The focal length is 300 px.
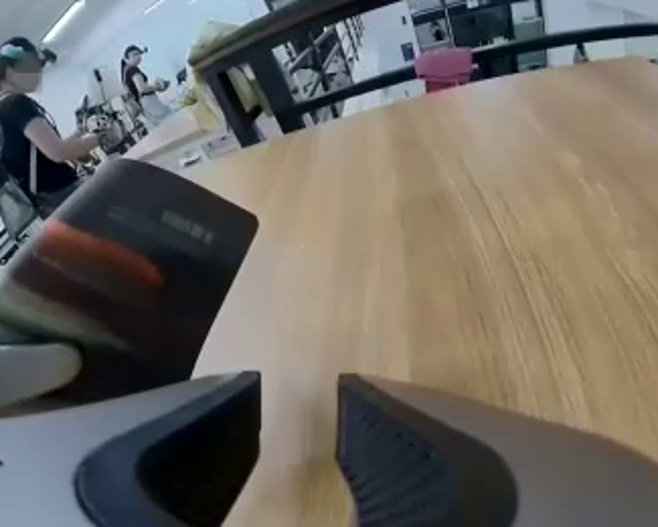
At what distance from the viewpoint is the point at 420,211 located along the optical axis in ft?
1.106

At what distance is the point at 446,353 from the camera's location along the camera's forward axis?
22.4cm

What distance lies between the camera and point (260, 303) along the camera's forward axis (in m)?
0.323

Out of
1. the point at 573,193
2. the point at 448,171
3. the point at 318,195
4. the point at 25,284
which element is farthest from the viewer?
the point at 318,195

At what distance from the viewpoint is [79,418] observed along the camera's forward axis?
60mm

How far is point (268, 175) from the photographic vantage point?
0.540 meters

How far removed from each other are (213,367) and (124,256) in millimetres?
160

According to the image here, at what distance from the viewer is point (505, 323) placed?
222 millimetres

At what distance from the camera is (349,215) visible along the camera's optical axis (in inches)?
14.81

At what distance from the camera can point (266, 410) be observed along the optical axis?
0.773 ft

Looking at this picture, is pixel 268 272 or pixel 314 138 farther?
pixel 314 138

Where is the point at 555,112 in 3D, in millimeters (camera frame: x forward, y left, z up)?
(379, -355, 219)

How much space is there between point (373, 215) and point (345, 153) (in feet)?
0.634

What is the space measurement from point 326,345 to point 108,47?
684.8 centimetres

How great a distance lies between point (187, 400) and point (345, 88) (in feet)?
2.573

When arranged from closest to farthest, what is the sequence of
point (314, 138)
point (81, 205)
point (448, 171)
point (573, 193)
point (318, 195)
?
point (81, 205) < point (573, 193) < point (448, 171) < point (318, 195) < point (314, 138)

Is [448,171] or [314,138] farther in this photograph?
[314,138]

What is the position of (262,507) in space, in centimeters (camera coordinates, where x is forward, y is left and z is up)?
(18.3, 4.2, -17.2)

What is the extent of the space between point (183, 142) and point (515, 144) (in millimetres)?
1233

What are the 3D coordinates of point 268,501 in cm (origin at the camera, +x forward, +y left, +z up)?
(18.5, 3.8, -16.8)

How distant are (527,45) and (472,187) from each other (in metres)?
0.552

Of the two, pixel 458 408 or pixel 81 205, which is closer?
pixel 458 408

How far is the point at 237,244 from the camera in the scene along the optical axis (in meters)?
0.205
